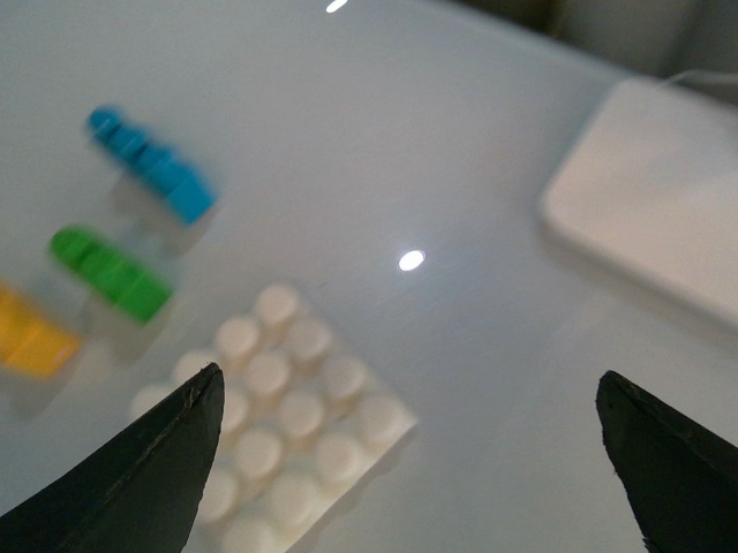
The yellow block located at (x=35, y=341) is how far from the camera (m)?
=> approximately 0.291 meters
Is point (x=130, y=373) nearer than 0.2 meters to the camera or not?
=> nope
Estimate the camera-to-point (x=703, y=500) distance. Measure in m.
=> approximately 0.072 meters
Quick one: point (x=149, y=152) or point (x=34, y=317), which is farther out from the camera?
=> point (x=149, y=152)
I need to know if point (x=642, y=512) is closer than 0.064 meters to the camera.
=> nope
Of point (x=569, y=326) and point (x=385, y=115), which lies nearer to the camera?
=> point (x=569, y=326)
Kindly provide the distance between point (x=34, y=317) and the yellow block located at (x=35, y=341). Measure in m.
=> approximately 0.016 meters
